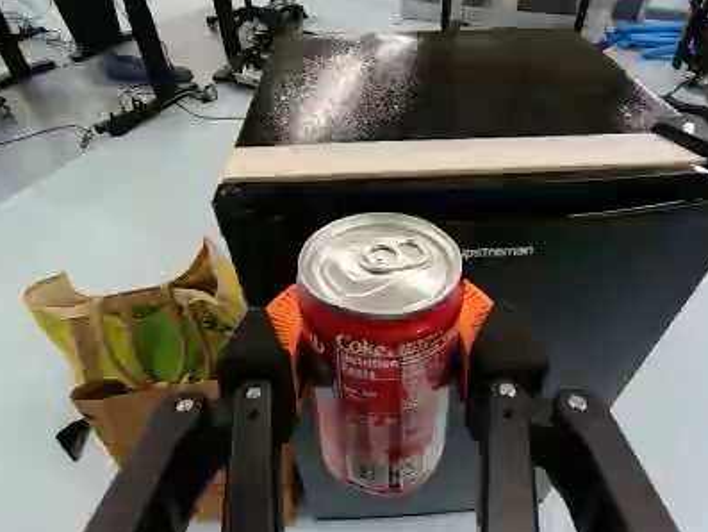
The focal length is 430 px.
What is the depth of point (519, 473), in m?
0.103
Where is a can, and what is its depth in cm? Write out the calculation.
Position in the image: (378, 274)
Edges: (316, 354), (452, 354)
Span in the image = 452 - 316 = 136 px
Physical span ≈ 4.7 cm
Depth = focal length * physical span / span in the image = 430 * 4.7 / 136 = 14.9 cm
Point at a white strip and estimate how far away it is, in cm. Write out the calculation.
Position in the image: (528, 154)
Edges: (226, 164), (686, 150)
Span in the image = sqrt((686 - 226)^2 + (164 - 150)^2) = 460 px
Physical span ≈ 42.1 cm
Depth = focal length * physical span / span in the image = 430 * 42.1 / 460 = 39.4 cm
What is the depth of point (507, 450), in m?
0.108
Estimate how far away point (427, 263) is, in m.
0.150
